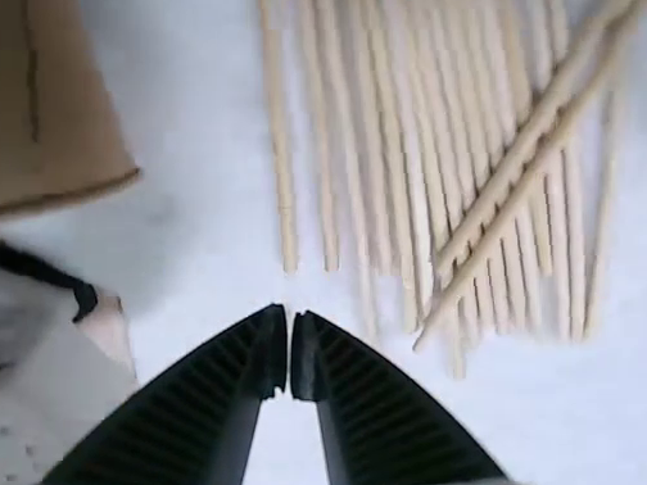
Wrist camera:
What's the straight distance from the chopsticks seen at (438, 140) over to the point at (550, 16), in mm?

roughly 52mm

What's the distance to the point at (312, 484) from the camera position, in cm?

roughly 26.9cm

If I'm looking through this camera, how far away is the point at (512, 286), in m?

roughly 0.235m

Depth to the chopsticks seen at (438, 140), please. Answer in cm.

roughly 20.9cm

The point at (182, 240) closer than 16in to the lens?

yes

